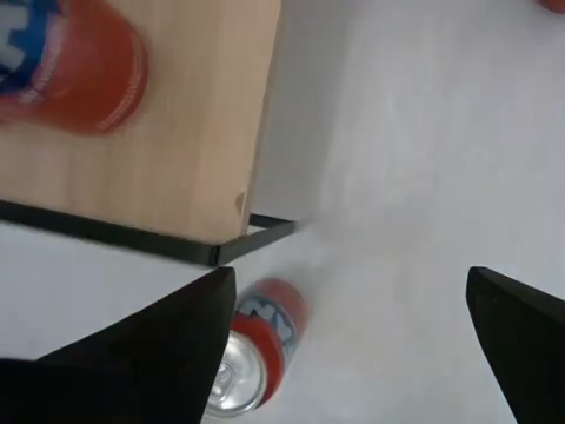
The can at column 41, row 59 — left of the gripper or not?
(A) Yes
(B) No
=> A
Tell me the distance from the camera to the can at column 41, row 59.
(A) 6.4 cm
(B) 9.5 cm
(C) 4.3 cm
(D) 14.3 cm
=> D
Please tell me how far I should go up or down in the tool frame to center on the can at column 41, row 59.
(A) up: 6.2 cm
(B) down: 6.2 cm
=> A
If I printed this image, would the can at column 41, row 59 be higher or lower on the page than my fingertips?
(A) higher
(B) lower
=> A
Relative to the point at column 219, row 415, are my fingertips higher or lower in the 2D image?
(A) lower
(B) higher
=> B
